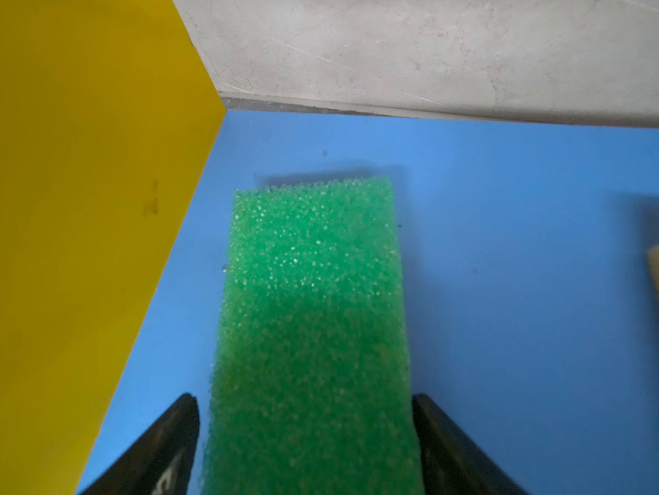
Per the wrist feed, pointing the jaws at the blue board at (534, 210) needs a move up.
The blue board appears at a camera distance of 116 mm.
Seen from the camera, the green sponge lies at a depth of 83 mm.
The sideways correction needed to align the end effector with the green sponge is 3 mm right.
